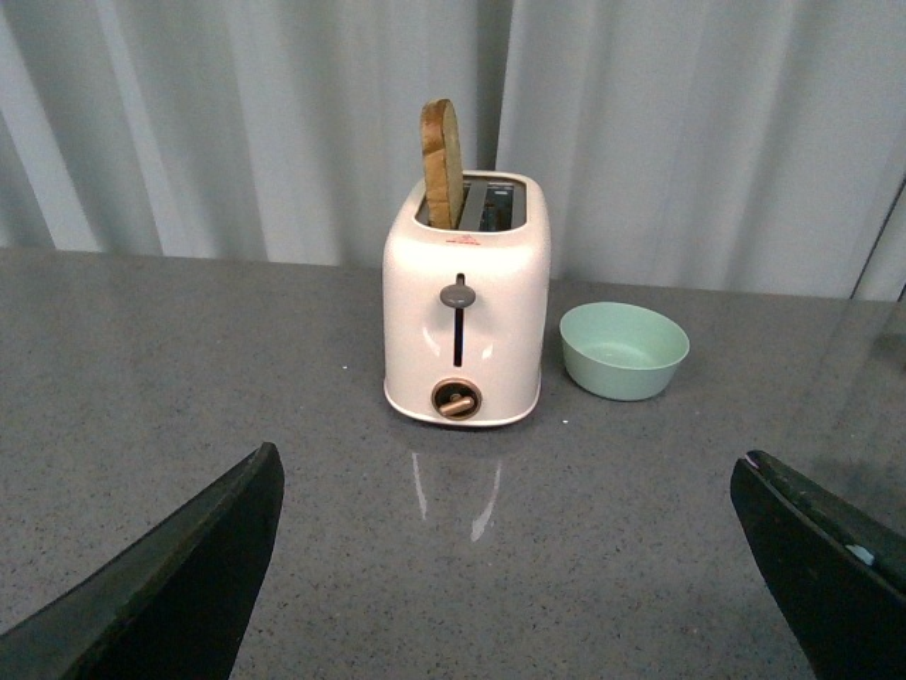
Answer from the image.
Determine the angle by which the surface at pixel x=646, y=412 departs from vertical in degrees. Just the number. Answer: 90
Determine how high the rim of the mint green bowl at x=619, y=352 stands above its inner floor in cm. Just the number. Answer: 4.2
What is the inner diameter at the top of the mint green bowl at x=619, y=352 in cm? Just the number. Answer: 11.9
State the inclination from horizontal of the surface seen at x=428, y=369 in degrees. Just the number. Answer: 89
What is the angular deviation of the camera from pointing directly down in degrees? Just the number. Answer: 60
